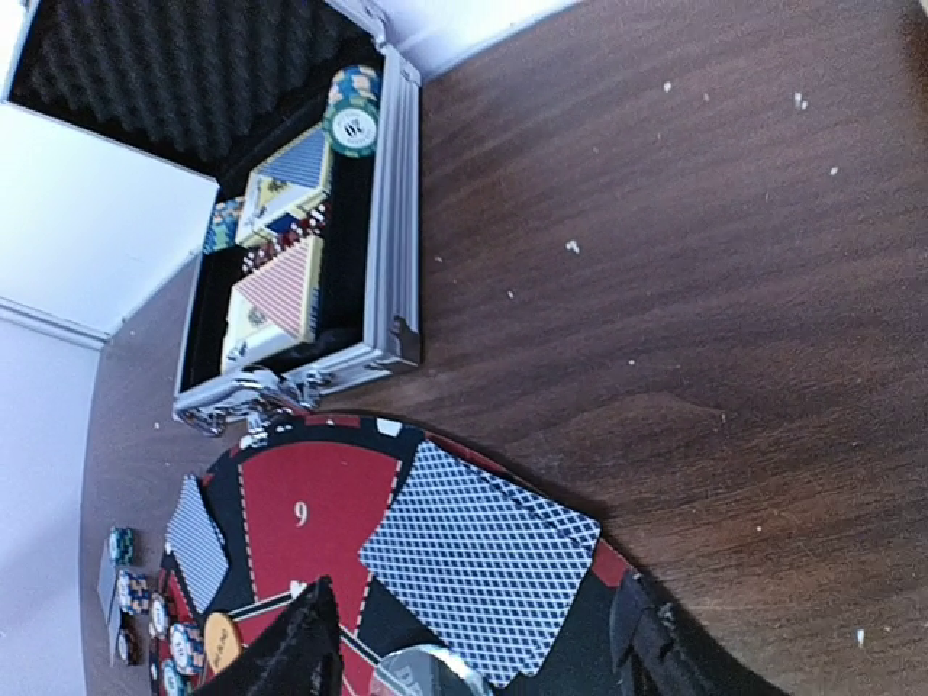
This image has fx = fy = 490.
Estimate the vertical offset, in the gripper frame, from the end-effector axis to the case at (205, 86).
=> Up by 14.2 centimetres
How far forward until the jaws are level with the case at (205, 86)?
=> 27.0 centimetres
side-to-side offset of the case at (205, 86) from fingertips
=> Left by 19.3 centimetres
